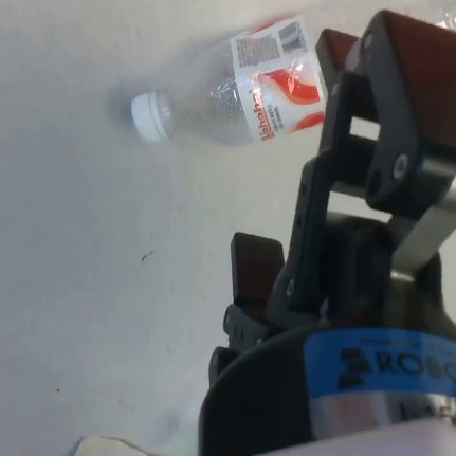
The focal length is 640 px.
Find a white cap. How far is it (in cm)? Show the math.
Position in the image: (144, 106)
Edge pixels: (141, 94), (154, 142)
Size in pixels = sqrt((154 - 141)^2 + (142 - 94)^2) = 50 px
Real size ≈ 3.2 cm
Depth = focal length * real size / size in pixels = 640 * 3.2 / 50 = 41.0 cm
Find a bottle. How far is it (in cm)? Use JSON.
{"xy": [252, 89], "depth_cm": 38.3}
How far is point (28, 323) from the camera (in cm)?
60.4
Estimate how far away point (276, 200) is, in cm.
51.7
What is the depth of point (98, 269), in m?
0.561
